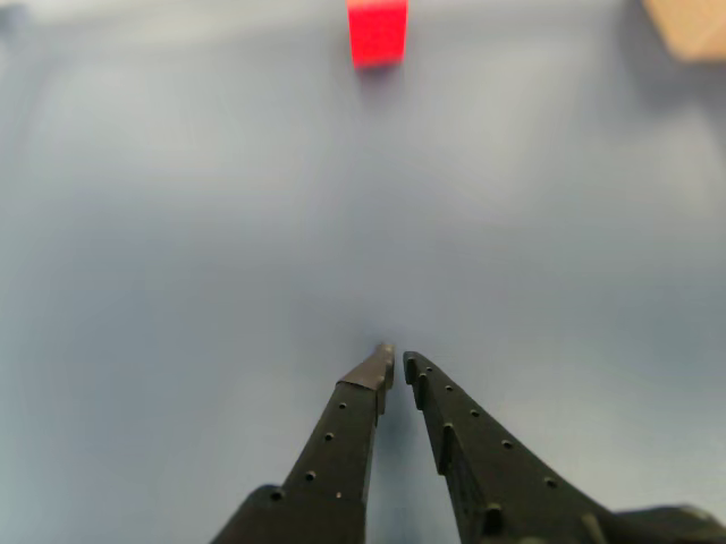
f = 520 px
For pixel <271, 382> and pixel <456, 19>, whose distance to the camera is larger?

Pixel <456, 19>.

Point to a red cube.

<378, 32>

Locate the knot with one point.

No knot in this image.

